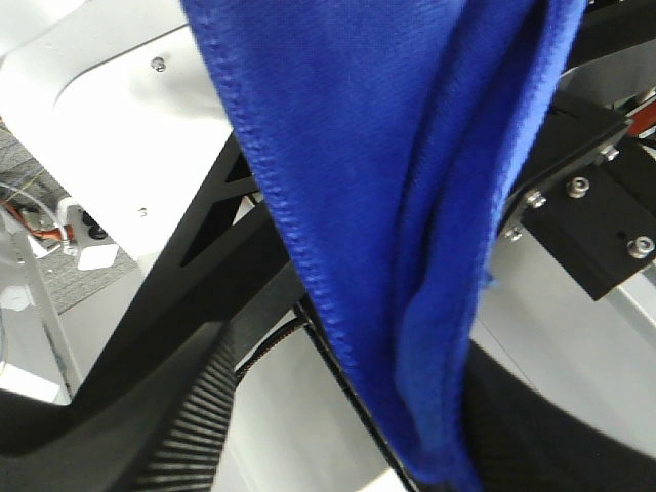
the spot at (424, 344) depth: 100 millimeters
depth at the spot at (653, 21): 337 millimeters
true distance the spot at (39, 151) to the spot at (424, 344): 380 millimeters
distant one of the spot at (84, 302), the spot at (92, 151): the spot at (84, 302)
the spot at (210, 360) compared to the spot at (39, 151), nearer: the spot at (210, 360)
